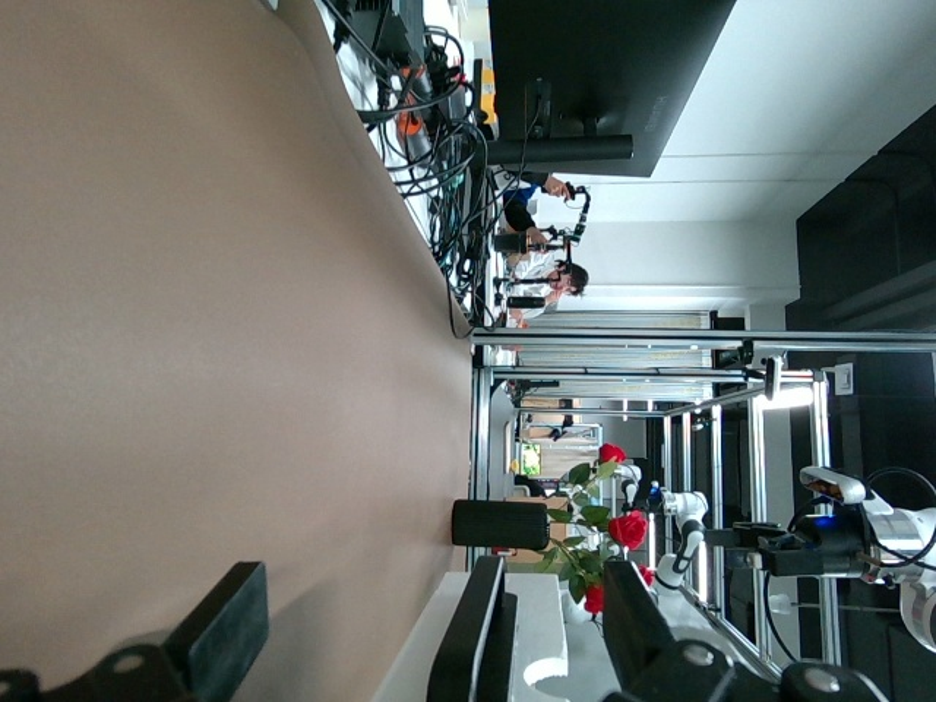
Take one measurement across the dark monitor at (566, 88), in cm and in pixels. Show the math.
Real span ≈ 30.3 cm
Edge pixels: (496, 88), (692, 88)
Apparent span = 692 − 496 = 196 px
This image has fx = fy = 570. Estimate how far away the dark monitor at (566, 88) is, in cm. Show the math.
Depth = focal length × real span ÷ apparent span = 570 × 30.3 ÷ 196 = 88.1 cm
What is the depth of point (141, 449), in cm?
24.9
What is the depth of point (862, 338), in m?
1.343
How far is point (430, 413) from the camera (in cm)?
94.4
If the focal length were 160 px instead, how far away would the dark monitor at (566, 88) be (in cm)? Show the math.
Depth = focal length × real span ÷ apparent span = 160 × 30.3 ÷ 196 = 24.7 cm
